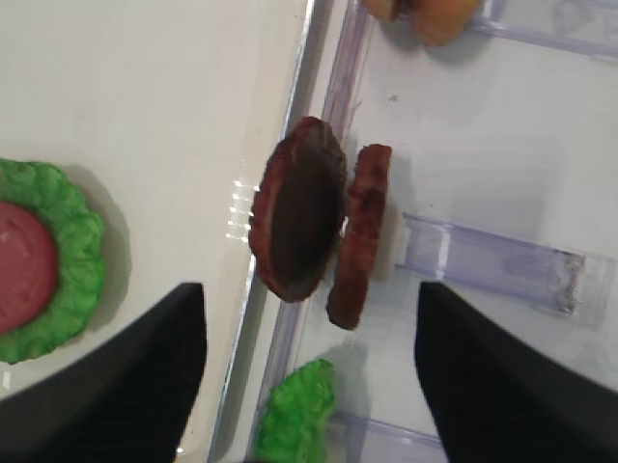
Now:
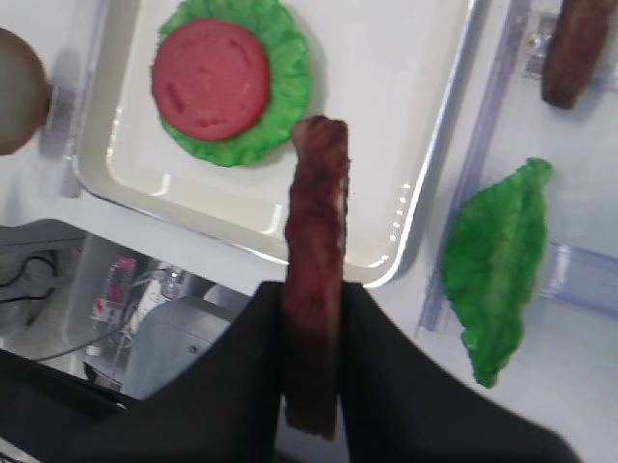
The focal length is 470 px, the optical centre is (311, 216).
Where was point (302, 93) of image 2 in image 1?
[96, 279]
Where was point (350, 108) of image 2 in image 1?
[156, 283]
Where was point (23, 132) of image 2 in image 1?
out of view
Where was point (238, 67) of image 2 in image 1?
[18, 252]
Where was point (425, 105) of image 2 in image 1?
[234, 282]
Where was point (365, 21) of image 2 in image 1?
[168, 193]
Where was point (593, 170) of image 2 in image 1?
[391, 348]
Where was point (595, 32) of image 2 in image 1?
[355, 291]
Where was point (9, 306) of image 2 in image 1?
out of view
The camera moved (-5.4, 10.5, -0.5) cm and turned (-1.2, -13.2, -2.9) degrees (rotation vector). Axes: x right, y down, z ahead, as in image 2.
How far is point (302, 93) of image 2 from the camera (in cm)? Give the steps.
In image 1: (96, 279)
Lens distortion: small
With the camera's turn undone = (96, 279) rotated by (1.2, 13.2, 2.9) degrees = (214, 257)
Disparity in y = 257 - 93 = 164 px
Pixels from centre = 257 - 216 = 41 px
Depth = (focal length · move down - pixels from centre · move ahead) / disparity = (470 · 10.5 - 41 · (-0.5)) / 164 = (4935 - (-20.5)) / 164 = 4955.5 / 164 = 30.2 cm
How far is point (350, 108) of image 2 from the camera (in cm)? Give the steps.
In image 1: (156, 283)
Lens distortion: small
With the camera's turn undone = (156, 283) rotated by (1.2, 13.2, 2.9) degrees = (267, 265)
Disparity in y = 265 - 108 = 157 px
Pixels from centre = 265 - 216 = 49 px
Depth = (focal length · move down - pixels from centre · move ahead) / disparity = (470 · 10.5 - 49 · (-0.5)) / 157 = (4935 - (-24.5)) / 157 = 4959.5 / 157 = 31.6 cm
